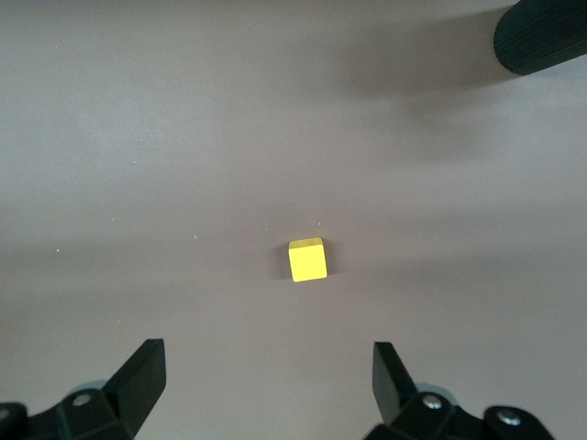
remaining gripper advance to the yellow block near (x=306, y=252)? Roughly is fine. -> 33 centimeters along the approach axis.
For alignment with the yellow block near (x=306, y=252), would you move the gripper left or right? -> Right!
